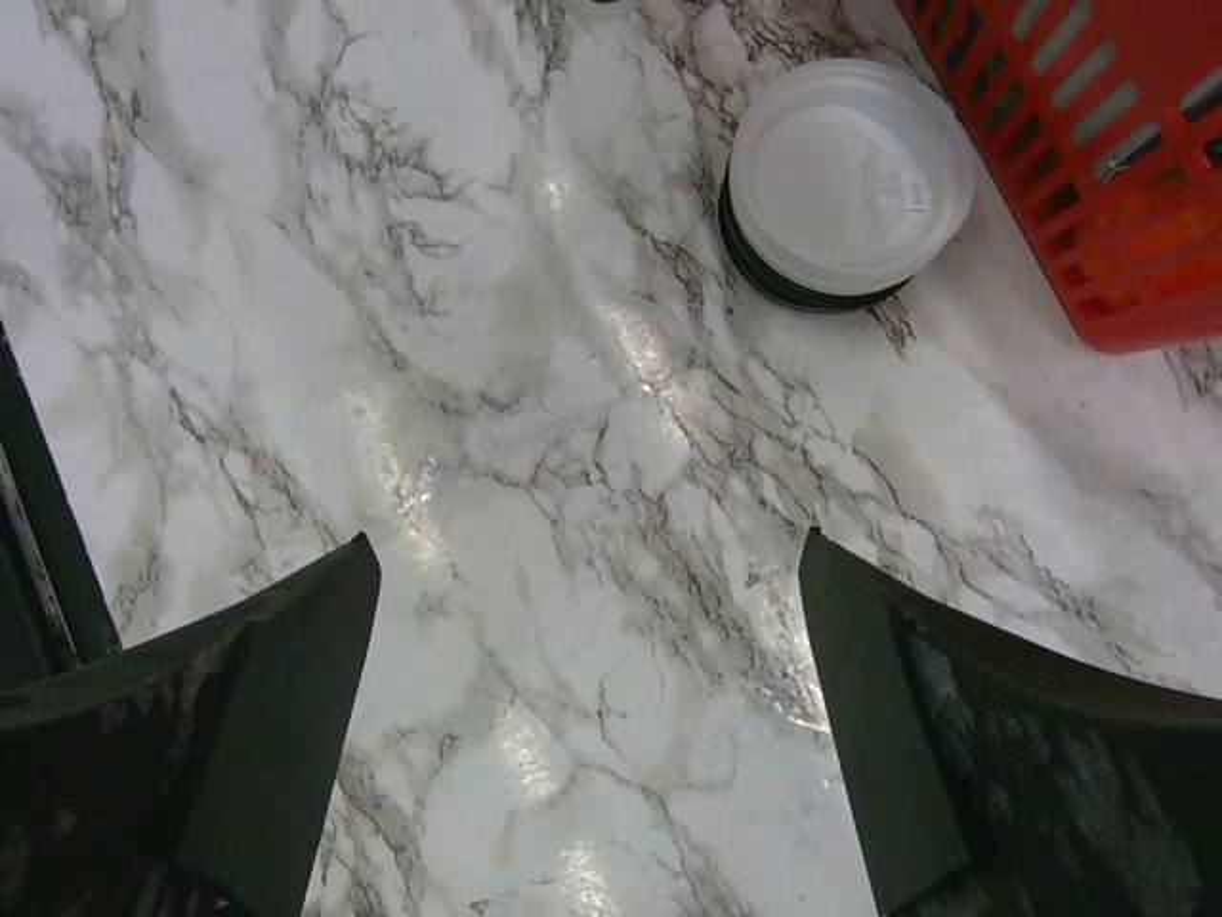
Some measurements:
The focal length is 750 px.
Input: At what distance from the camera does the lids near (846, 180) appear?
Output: The depth is 29.7 centimeters.
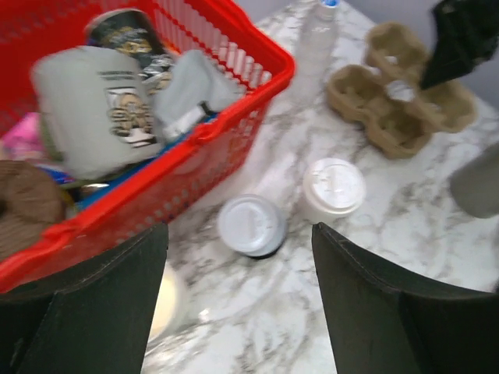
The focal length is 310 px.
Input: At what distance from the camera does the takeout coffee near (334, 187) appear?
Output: The depth is 42.4 centimeters.
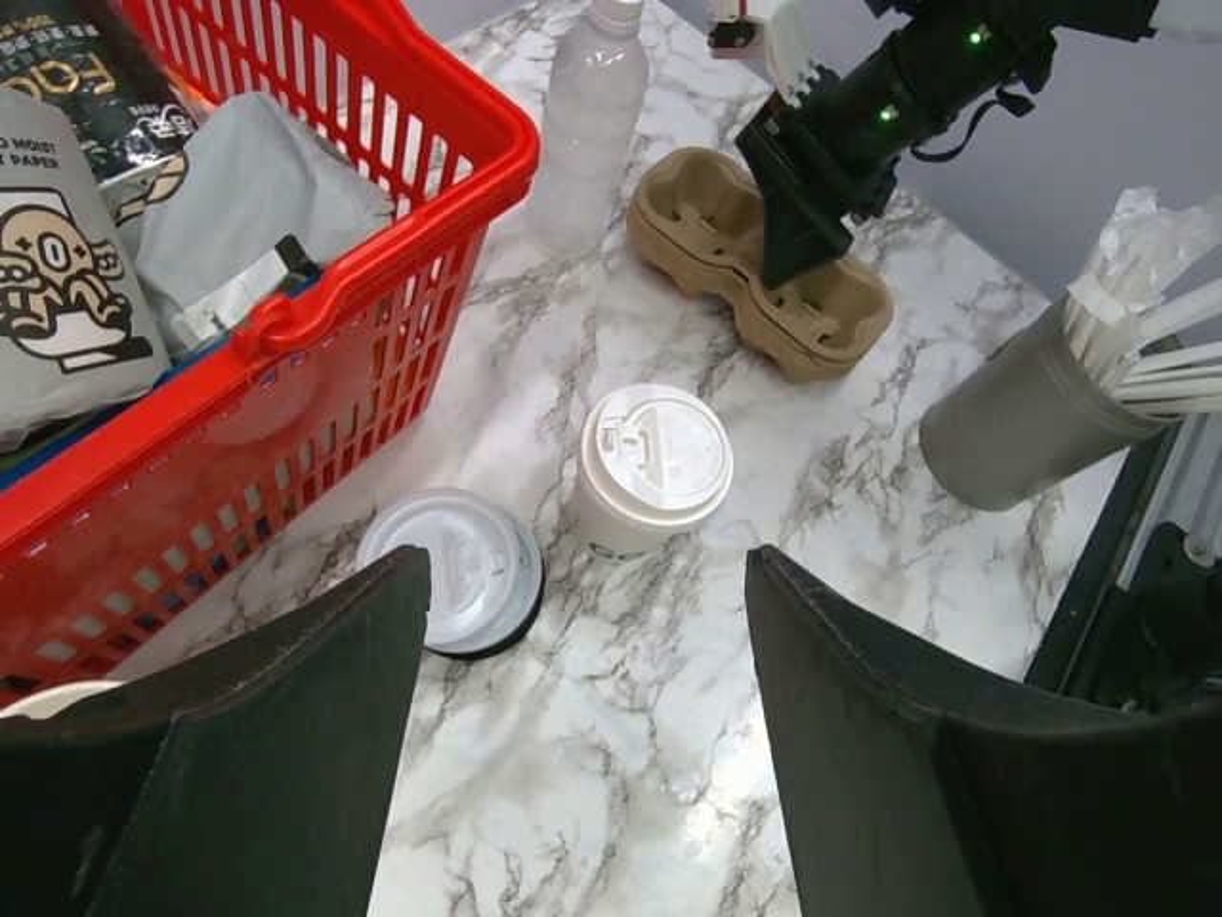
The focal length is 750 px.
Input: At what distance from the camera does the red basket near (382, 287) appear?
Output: The depth is 28.6 centimeters.
